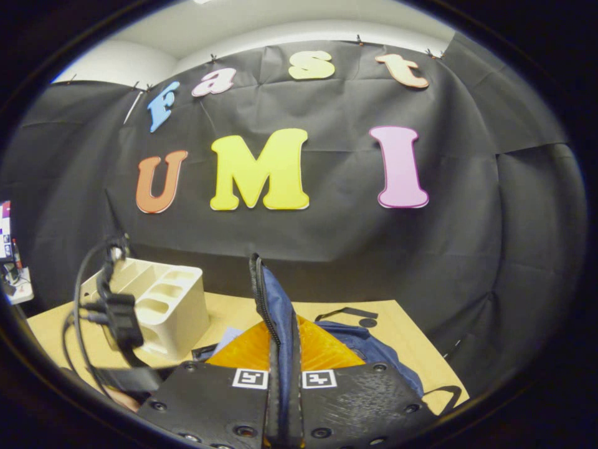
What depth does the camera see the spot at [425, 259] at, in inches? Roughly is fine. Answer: 23 inches.
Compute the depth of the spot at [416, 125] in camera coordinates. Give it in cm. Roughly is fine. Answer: 53 centimeters.
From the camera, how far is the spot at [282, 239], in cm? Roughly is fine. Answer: 65 centimeters.
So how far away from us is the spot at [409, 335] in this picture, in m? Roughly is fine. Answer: 0.43 meters.
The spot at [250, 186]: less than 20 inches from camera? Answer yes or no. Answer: No.
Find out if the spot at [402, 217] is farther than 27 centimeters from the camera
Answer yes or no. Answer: Yes.
